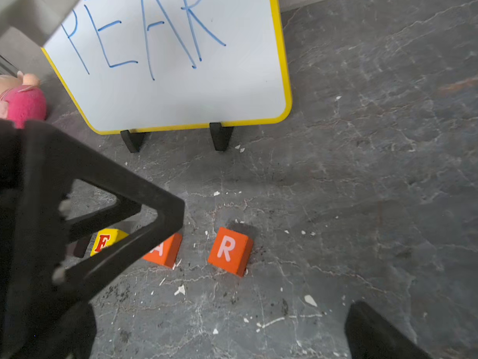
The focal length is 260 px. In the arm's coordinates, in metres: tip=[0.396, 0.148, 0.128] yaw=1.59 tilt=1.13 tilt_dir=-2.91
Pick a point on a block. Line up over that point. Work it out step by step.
Block: at (234, 244)
Going straight down, the gripper lands at: (292, 336)
Error right in the picture ≈ -0.037 m
Error up in the picture ≈ 0.061 m
Picture right, in the arm's axes = (cos(yaw), sin(yaw)) = (cos(1.59), sin(1.59)) = (-0.019, 1.000)
Picture up, in the arm's axes = (-sin(yaw), cos(yaw)) = (-1.000, -0.019)
Move = error right · picture right + error up · picture up = -0.037 · (-0.019, 1.000) + 0.061 · (-1.000, -0.019) = (-0.060, -0.038) m
New position = tip + move = (0.396, 0.148) + (-0.060, -0.038) = (0.336, 0.110) m
Distance to move = √((-0.060)² + (-0.038)²) = 0.071 m
Lined up before the move (within 0.02 m)? 0.071 ≥ 0.02, so no
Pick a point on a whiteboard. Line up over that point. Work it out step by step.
Whiteboard: at (159, 62)
Going straight down, the gripper lands at: (292, 336)
Error right in the picture ≈ -0.087 m
Error up in the picture ≈ 0.220 m
Picture right, in the arm's axes = (cos(yaw), sin(yaw)) = (cos(1.59), sin(1.59)) = (-0.019, 1.000)
Picture up, in the arm's axes = (-sin(yaw), cos(yaw)) = (-1.000, -0.019)
Move = error right · picture right + error up · picture up = -0.087 · (-0.019, 1.000) + 0.220 · (-1.000, -0.019) = (-0.218, -0.091) m
New position = tip + move = (0.396, 0.148) + (-0.218, -0.091) = (0.178, 0.057) m
Distance to move = √((-0.218)² + (-0.091)²) = 0.236 m
Lined up before the move (within 0.02 m)? 0.236 ≥ 0.02, so no
